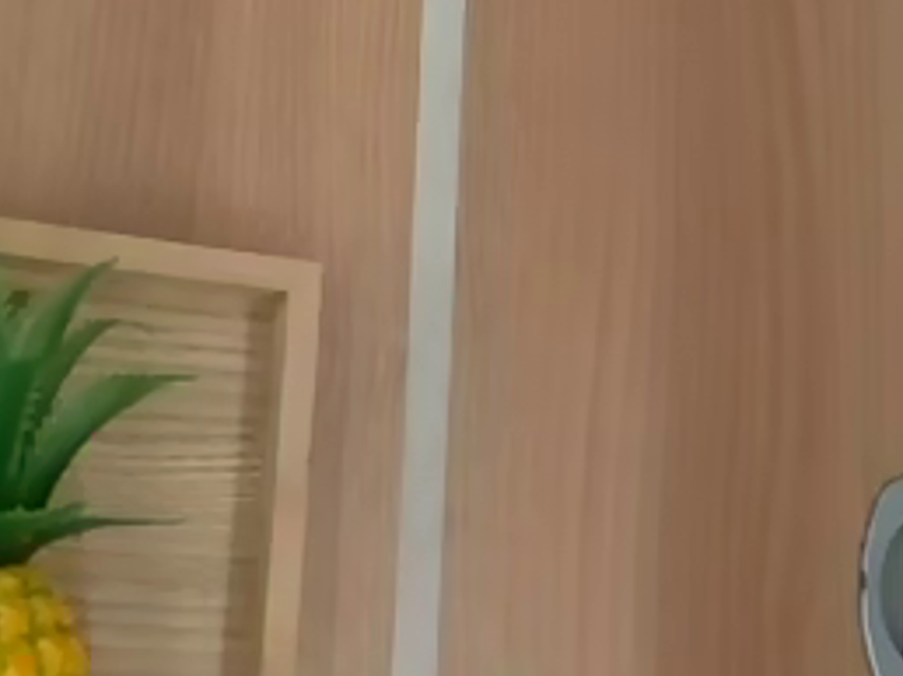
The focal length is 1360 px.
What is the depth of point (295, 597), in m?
0.311
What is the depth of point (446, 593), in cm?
35.1
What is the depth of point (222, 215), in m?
0.338
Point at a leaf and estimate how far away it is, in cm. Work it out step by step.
Location: (113, 394)
Edge pixels: (19, 486), (141, 377)
Apparent span = √((141 − 19)² + (486 − 377)²) = 164 px
Real span ≈ 3.2 cm
Distance from the camera = focal length × real span ÷ apparent span = 1360 × 3.2 ÷ 164 = 26.5 cm
